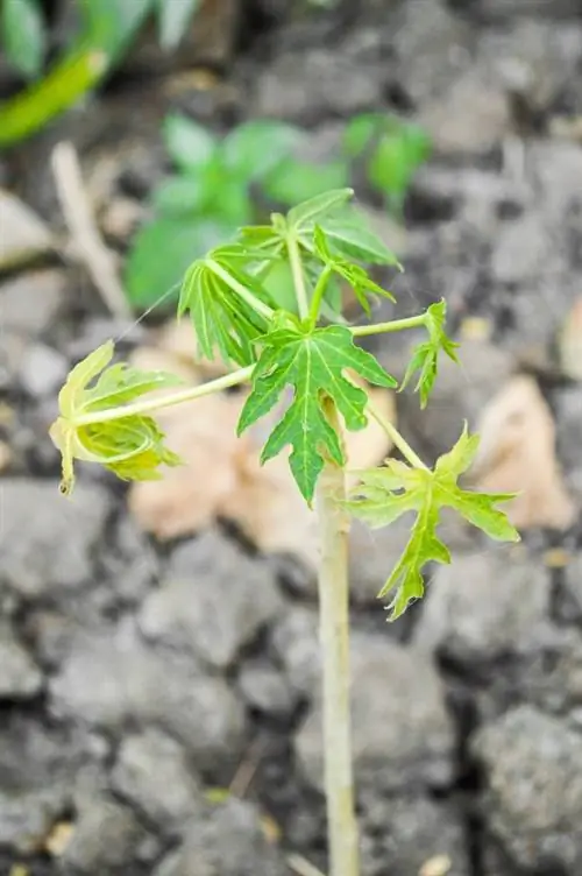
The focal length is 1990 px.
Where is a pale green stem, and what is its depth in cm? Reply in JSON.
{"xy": [164, 400], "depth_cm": 40.5}
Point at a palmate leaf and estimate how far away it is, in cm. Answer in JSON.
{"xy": [426, 504], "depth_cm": 40.0}
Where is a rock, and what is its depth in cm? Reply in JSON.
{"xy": [148, 693], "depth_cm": 57.9}
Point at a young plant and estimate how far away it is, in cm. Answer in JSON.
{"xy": [303, 426], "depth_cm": 39.6}
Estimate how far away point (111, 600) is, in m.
0.62
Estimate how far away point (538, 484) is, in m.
0.64
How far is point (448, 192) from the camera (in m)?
0.79
